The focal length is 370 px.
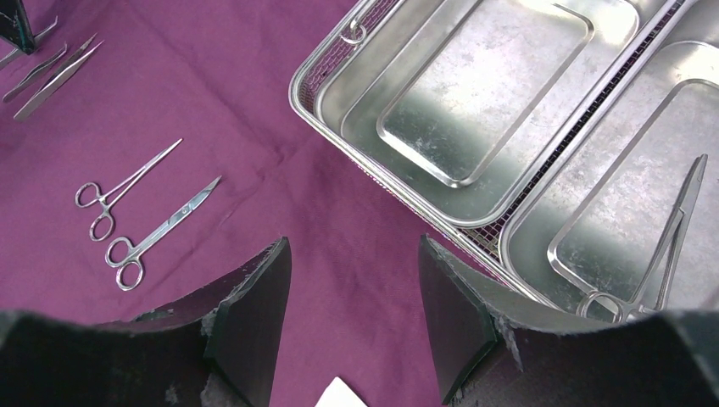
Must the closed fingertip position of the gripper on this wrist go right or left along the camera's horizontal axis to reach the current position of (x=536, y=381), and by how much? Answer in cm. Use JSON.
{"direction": "right", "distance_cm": 2.9}

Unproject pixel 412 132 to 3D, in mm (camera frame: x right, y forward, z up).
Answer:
(44, 297, 58)

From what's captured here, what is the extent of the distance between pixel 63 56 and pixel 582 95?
1.765ft

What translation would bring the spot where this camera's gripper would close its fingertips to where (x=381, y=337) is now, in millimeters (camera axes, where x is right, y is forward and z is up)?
(19, 119, -81)

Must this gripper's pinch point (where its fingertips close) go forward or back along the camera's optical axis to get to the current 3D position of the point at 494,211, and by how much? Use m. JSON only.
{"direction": "forward", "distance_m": 0.076}

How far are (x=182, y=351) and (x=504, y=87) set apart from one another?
296 millimetres

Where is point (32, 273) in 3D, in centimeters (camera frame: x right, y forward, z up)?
(-31.6, 35.3, -6.7)

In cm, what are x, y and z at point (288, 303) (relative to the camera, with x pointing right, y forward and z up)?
(-5.5, 29.0, -7.8)

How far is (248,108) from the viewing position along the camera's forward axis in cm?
34.5

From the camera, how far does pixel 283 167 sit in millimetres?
320

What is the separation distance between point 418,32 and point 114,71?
1.072ft

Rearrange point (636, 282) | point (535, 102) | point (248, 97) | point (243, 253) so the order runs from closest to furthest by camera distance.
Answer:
point (636, 282)
point (535, 102)
point (243, 253)
point (248, 97)

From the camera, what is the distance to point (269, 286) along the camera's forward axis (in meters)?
0.111

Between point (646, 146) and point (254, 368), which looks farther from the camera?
point (646, 146)

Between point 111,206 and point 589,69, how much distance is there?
17.12 inches

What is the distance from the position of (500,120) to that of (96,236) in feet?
1.244

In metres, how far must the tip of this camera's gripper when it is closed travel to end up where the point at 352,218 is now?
0.147

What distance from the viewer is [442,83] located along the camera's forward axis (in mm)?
301

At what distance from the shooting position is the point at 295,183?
31.4 cm

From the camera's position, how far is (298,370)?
27.5 centimetres

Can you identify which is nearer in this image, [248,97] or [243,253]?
[243,253]

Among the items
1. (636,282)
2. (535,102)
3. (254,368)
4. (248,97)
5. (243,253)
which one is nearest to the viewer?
(254,368)

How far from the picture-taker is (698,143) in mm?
250

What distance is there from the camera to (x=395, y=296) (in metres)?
0.274

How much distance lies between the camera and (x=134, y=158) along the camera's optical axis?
0.361 metres

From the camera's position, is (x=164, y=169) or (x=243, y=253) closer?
(x=243, y=253)

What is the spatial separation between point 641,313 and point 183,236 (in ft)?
1.155
